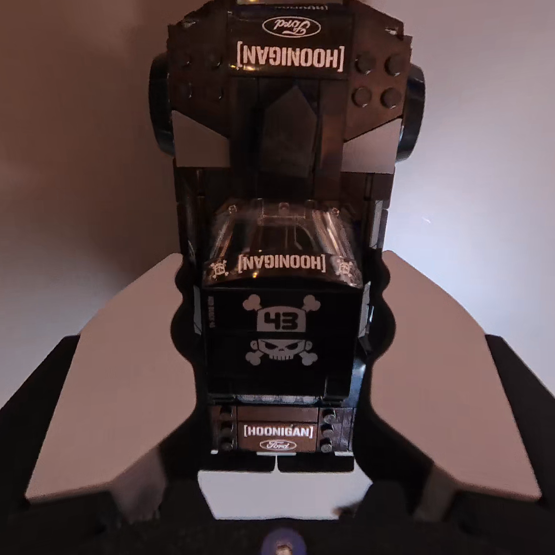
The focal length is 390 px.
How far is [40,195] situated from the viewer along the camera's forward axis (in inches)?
6.30

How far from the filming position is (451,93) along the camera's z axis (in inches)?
5.51

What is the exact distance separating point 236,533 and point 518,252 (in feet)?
0.558

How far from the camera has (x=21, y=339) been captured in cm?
19.7

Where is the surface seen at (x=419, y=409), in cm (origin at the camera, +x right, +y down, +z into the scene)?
(2.7, 2.5, 7.2)

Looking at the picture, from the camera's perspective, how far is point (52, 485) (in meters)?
0.061

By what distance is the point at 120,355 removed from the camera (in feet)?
0.280

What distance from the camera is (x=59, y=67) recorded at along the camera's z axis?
0.452 feet

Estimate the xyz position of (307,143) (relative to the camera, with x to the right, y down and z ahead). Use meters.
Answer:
(0.009, -0.038, 0.110)

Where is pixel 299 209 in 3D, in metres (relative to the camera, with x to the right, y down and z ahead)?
(0.007, -0.020, 0.118)

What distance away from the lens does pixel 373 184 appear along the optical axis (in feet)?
0.385

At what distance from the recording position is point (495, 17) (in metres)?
0.128

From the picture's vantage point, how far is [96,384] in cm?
7.9
